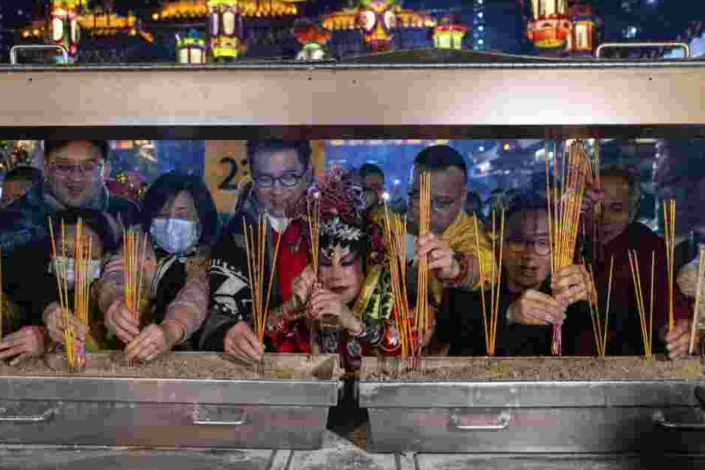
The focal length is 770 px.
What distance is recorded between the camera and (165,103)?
1.71m

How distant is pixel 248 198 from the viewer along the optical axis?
8.16ft

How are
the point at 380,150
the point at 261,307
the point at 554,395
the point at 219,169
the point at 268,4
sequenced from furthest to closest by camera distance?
the point at 380,150 → the point at 268,4 → the point at 219,169 → the point at 261,307 → the point at 554,395

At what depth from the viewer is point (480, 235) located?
2.42 metres

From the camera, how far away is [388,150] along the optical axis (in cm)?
2174

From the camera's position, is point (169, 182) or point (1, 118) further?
point (169, 182)

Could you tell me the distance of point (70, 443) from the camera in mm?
1736

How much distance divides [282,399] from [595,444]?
0.69 metres

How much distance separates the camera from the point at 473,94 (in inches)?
65.8

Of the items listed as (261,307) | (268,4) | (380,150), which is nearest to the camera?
(261,307)

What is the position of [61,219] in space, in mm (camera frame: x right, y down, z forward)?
(-904, -49, 2394)

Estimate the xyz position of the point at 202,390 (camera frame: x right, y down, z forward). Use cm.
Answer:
(-33, 34, 169)

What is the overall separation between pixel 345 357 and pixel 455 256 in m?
0.44

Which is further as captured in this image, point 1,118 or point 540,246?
point 540,246

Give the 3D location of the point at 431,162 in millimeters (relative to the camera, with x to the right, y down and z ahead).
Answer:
(250, -230, 2447)

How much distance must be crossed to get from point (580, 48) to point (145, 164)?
38.9 ft

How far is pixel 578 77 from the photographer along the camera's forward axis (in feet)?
5.44

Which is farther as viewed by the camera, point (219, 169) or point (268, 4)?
point (268, 4)

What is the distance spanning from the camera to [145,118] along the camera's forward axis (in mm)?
1709

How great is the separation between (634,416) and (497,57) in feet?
2.78

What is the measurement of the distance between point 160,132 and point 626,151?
11.5 meters

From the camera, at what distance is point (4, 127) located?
1.76 meters

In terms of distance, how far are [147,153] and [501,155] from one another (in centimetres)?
939
